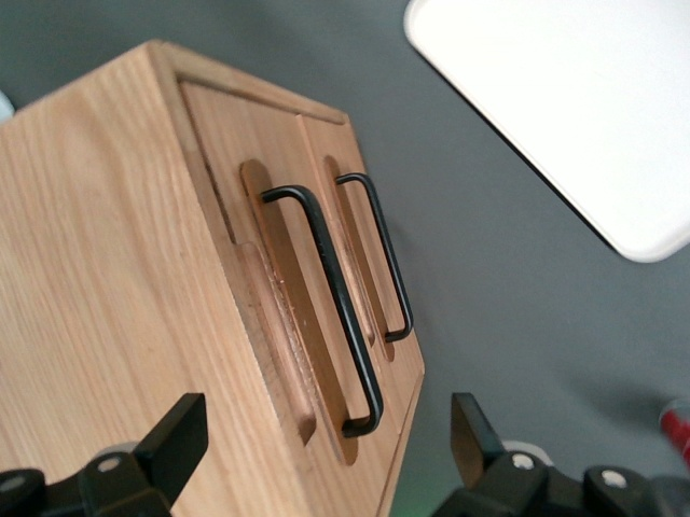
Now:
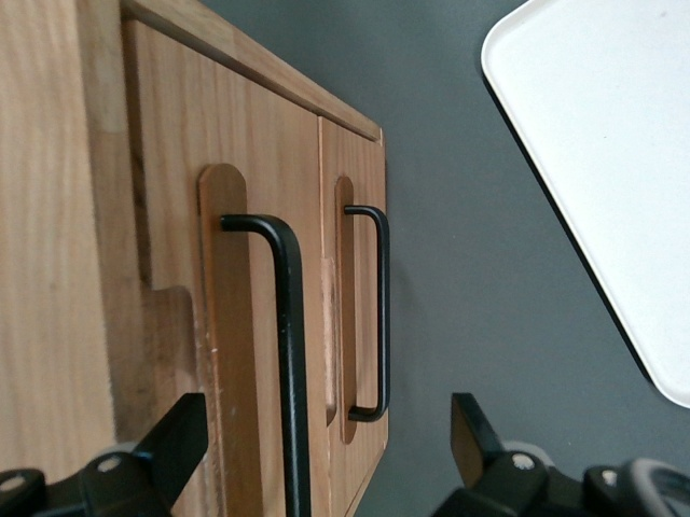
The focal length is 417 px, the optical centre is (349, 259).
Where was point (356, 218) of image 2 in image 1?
[346, 185]
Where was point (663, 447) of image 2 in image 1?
[640, 301]
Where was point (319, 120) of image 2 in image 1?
[299, 117]
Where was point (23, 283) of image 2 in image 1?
[160, 260]
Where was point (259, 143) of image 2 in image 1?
[266, 142]
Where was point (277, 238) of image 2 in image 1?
[303, 196]
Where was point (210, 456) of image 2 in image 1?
[299, 353]
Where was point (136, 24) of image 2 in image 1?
[184, 83]
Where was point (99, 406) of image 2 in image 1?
[230, 317]
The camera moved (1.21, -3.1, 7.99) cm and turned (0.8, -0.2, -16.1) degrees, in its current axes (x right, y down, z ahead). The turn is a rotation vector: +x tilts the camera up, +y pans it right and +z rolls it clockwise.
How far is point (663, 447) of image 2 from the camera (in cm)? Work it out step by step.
In image 1: (640, 301)
Lens distortion: small
Corrected for the turn = (640, 301) rotated by (-0.8, 0.2, 16.1) degrees = (619, 387)
Parallax in y = 387 − 447 = -60 px
Pixels from centre = 387 − 259 = 128 px
Depth = (focal length × move down − pixels from centre × move ahead) / parallax = (417 × (-3.1) − 128 × 7.99) / (-60) = (-1292.7 − 1022.72) / (-60) = -2315.42 / (-60) = 38.6 cm
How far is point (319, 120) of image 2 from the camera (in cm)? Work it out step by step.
In image 1: (299, 117)
Lens distortion: small
Corrected for the turn = (299, 117) rotated by (-0.8, 0.2, 16.1) degrees = (341, 115)
Parallax in x = 341 − 319 = 22 px
Pixels from centre = 341 − 349 = -8 px
Depth = (focal length × move right − pixels from centre × move ahead) / parallax = (417 × 1.21 − (-8) × 7.99) / 22 = (504.57 − (-63.92)) / 22 = 568.49 / 22 = 25.8 cm
